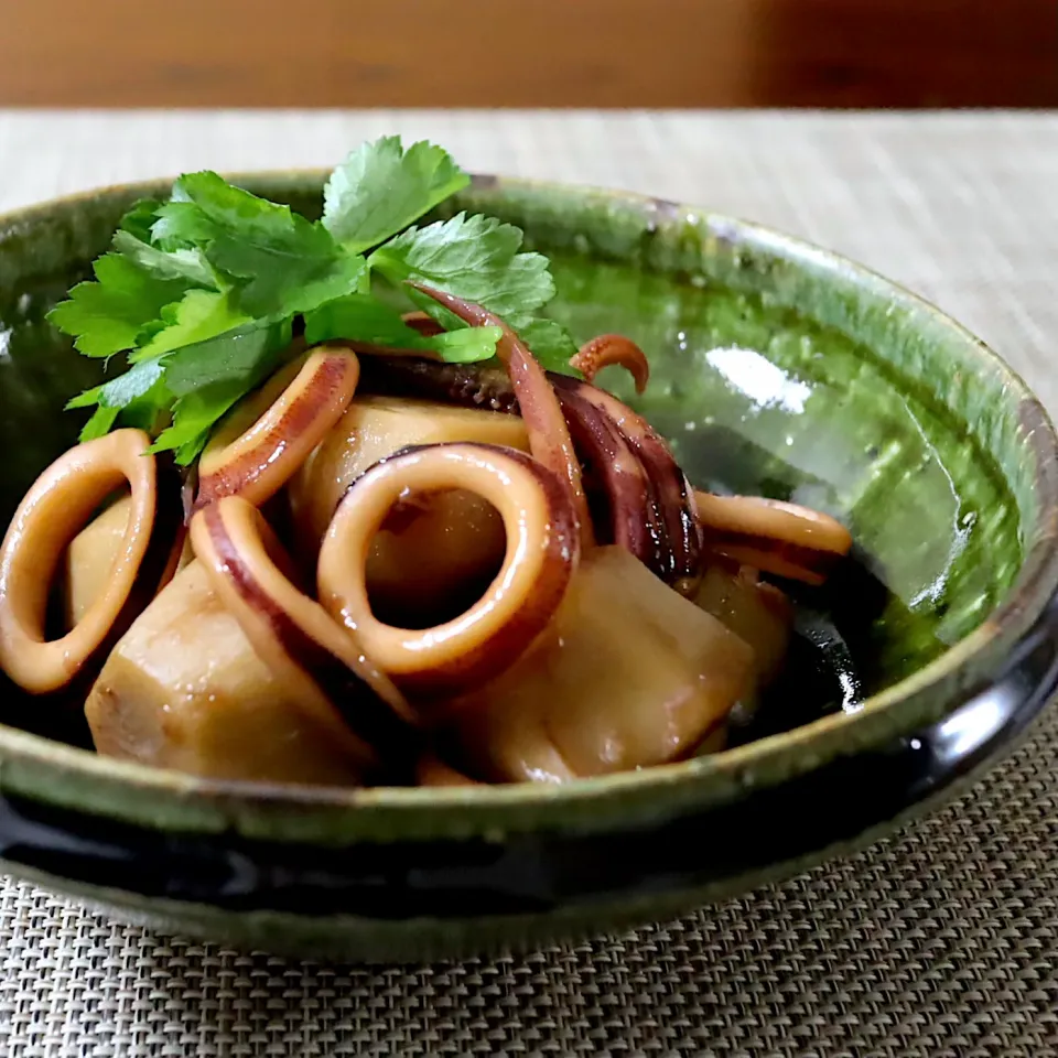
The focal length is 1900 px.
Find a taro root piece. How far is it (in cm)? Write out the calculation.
Position in the image: (607, 681)
Edge pixels: (462, 749), (724, 626)
Size in pixels = √((724 - 462)² + (749 - 626)²) = 289 px
Physical size ≈ 4.3 cm
Depth = focal length · physical size / size in pixels = 1900 · 4.3 / 289 = 28.3 cm
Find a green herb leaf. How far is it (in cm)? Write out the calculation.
Position in the image: (260, 247)
Edge pixels: (174, 192), (346, 293)
Size in pixels = √((346 - 174)² + (293 - 192)²) = 199 px
Physical size ≈ 3.3 cm
Depth = focal length · physical size / size in pixels = 1900 · 3.3 / 199 = 31.5 cm
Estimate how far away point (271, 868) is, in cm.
22.7
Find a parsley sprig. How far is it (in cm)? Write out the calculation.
Position in the image: (282, 278)
Edge pixels: (57, 326), (520, 238)
Size in pixels = √((520 - 57)² + (326 - 238)²) = 471 px
Physical size ≈ 7.9 cm
Depth = focal length · physical size / size in pixels = 1900 · 7.9 / 471 = 31.9 cm
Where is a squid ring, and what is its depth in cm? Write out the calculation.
Position in the image: (503, 597)
Edge pixels: (359, 639), (560, 481)
Size in pixels = √((560 - 359)² + (639 - 481)²) = 256 px
Physical size ≈ 3.7 cm
Depth = focal length · physical size / size in pixels = 1900 · 3.7 / 256 = 27.5 cm
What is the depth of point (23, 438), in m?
0.353
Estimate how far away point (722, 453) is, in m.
0.366
